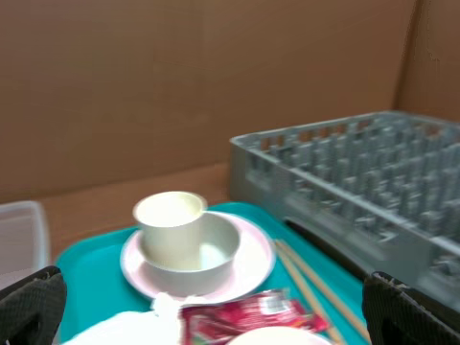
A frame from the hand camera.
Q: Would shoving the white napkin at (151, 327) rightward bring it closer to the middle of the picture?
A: yes
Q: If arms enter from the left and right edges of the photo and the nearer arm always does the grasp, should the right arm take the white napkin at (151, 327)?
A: no
